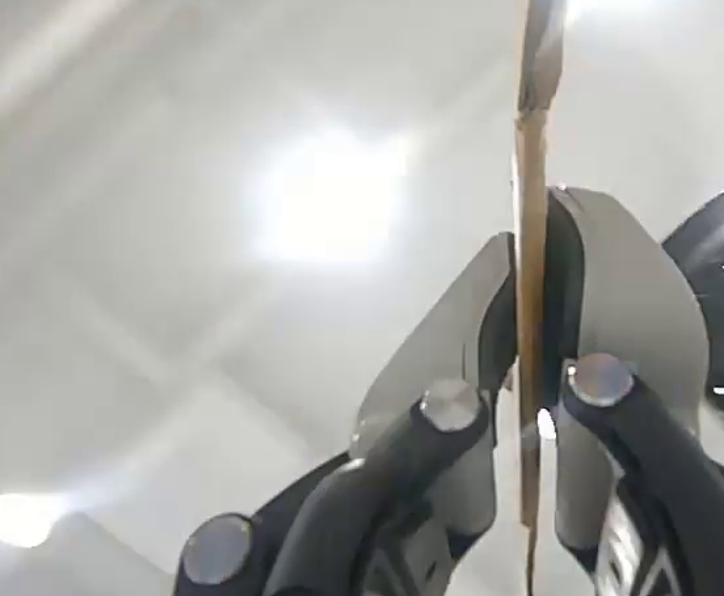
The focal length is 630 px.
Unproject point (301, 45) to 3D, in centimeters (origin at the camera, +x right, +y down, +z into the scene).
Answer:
(-37.5, -171.7, 435.2)

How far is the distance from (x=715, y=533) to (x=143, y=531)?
263.92 inches

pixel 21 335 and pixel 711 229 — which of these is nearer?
pixel 711 229

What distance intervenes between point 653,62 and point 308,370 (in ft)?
11.305

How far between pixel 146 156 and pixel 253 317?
1.432m

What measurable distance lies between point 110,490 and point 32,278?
76.50 inches

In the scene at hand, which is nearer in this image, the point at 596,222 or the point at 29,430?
the point at 596,222

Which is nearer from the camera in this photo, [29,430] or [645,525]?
[645,525]

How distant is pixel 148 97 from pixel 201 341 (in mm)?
1905

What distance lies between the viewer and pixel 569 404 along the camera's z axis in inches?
3.28

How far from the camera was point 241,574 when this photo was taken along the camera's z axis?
0.077 metres

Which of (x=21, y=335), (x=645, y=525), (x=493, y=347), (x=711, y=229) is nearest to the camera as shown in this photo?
(x=645, y=525)

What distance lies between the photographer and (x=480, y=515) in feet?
0.304

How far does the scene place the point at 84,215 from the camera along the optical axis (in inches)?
205.73

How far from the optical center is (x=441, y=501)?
0.084m

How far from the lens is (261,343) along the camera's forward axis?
17.389ft

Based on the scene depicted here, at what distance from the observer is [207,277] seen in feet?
17.126

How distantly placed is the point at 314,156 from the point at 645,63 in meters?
2.382

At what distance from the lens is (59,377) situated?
18.979 ft

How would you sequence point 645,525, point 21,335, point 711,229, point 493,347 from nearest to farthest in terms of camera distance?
point 645,525
point 493,347
point 711,229
point 21,335

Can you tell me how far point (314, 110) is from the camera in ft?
14.823

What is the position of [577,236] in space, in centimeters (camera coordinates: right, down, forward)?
(3.8, -1.0, 10.4)

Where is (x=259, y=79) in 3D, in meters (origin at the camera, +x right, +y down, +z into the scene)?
(-0.667, -1.518, 4.527)
